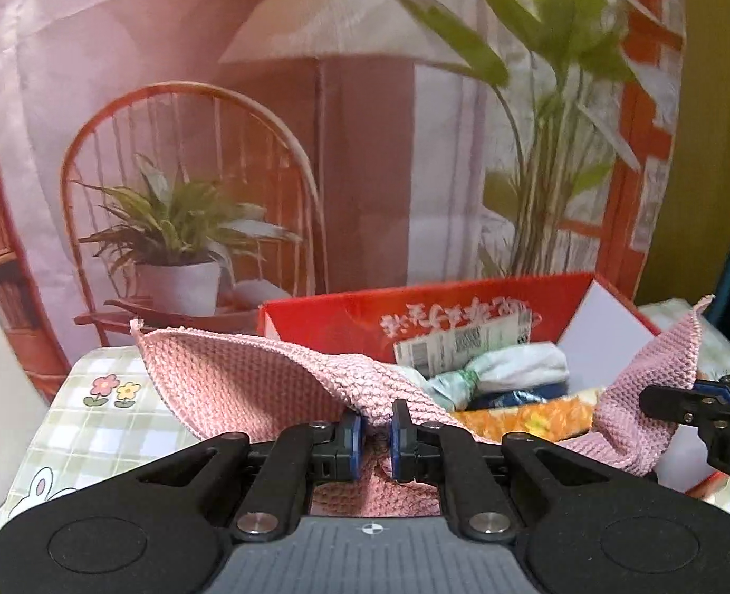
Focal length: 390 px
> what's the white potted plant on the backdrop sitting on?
It's sitting on a wooden chair with a rounded, spindled back.
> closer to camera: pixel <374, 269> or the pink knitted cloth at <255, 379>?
The pink knitted cloth at <255, 379>
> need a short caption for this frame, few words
Gripper holding pink cloth by red box
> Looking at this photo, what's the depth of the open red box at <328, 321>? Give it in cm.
Approximately 31 cm
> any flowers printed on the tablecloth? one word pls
Yes
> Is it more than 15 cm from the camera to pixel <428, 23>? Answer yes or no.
Yes
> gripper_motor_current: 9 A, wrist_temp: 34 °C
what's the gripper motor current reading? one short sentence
The gripper motor current is 9 A.
